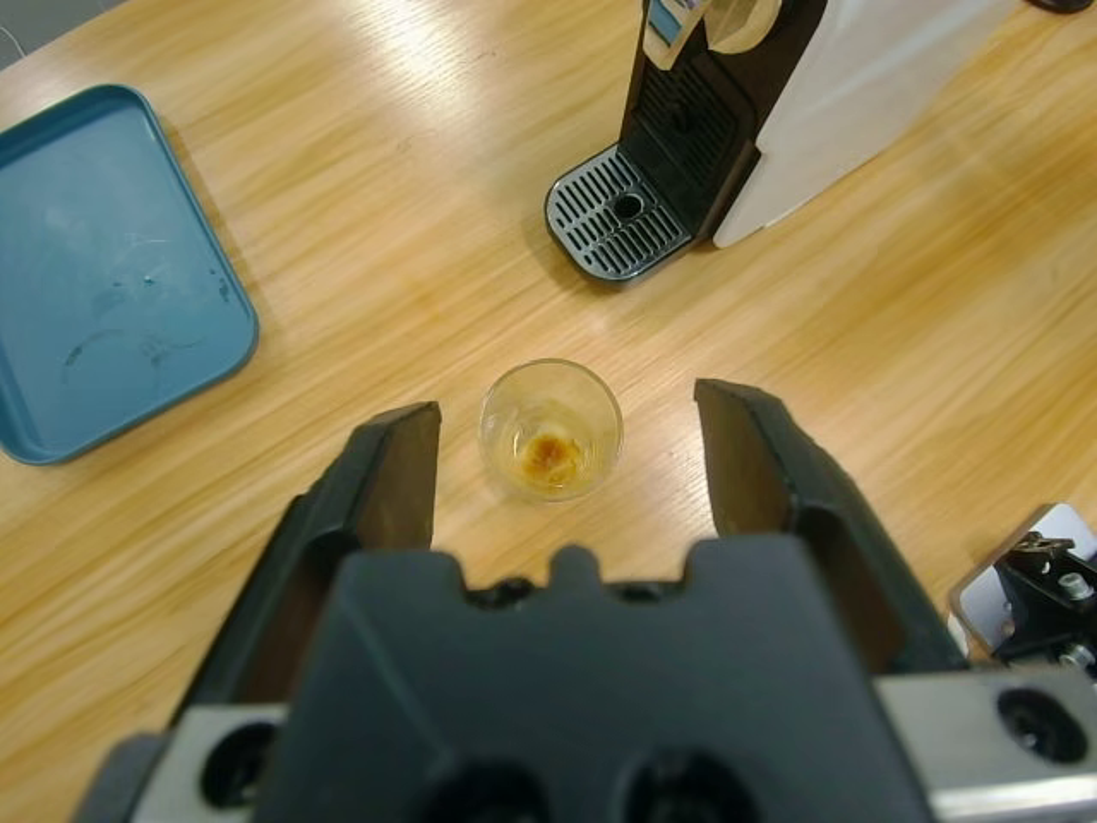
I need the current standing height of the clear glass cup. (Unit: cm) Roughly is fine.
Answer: 6 cm
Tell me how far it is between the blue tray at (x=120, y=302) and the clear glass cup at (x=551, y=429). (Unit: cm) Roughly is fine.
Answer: 29 cm
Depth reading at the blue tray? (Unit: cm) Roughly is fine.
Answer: 33 cm
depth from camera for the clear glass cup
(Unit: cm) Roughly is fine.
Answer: 33 cm
